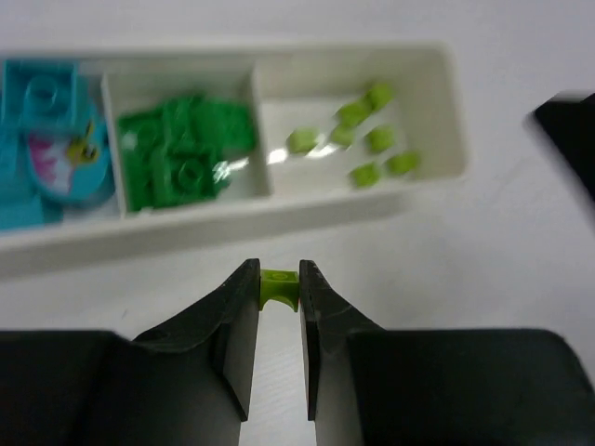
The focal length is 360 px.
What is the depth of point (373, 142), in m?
0.29
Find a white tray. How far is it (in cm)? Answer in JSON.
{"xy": [280, 212], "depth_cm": 27.2}
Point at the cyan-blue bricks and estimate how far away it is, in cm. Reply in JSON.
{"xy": [42, 139], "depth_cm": 19.7}
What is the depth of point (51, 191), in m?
0.20
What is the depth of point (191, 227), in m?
0.25
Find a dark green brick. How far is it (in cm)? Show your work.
Location: (187, 153)
Edges: (152, 179), (213, 179)
Size in the image = 213 - 152 = 61 px
Physical size: about 3.7 cm
Distance = focal length * physical size / size in the image = 360 * 3.7 / 61 = 21.8 cm
